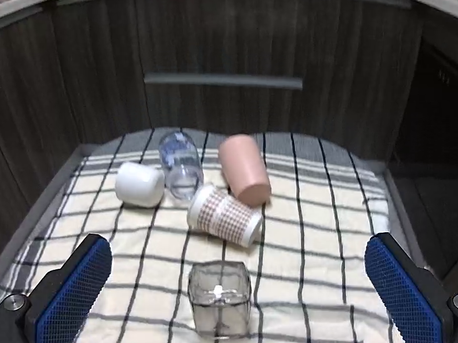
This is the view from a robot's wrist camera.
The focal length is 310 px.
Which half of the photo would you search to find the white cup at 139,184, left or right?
Left.

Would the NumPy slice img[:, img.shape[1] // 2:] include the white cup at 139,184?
No.

